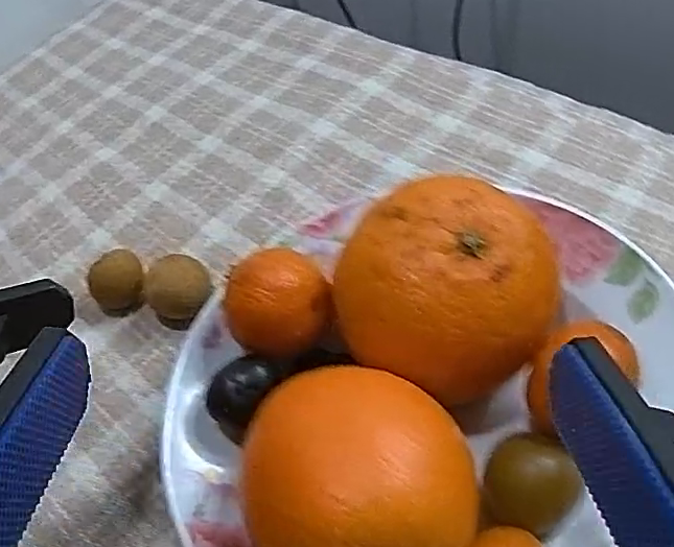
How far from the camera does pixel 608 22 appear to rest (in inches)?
16.43

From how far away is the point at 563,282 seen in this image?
22.5 cm

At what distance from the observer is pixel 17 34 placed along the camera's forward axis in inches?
16.69

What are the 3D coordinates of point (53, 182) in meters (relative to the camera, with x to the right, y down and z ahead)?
(-0.158, -0.047, 0.333)

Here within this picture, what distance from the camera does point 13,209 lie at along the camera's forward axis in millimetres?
324

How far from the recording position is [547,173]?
0.935ft

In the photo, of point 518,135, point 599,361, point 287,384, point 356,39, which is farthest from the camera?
point 356,39

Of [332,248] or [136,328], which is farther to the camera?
[136,328]

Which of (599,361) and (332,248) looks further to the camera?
(332,248)

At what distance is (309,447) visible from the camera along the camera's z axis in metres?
0.159

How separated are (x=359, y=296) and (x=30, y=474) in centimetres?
12.2

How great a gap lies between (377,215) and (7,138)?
28.5 cm

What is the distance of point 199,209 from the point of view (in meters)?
0.307

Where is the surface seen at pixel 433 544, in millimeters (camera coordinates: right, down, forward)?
(23, 67, 147)

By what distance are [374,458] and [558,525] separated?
0.078m

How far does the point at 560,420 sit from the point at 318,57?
29.6cm

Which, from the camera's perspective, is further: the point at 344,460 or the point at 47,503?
the point at 47,503

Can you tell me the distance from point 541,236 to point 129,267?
0.170 metres

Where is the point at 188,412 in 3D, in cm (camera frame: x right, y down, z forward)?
(-4.9, 4.8, 21.1)

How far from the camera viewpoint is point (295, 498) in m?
0.152

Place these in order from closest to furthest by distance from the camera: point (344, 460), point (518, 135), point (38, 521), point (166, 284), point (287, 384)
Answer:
point (344, 460)
point (287, 384)
point (38, 521)
point (166, 284)
point (518, 135)

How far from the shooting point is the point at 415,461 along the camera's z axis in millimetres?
153

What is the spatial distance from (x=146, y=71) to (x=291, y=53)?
0.096m
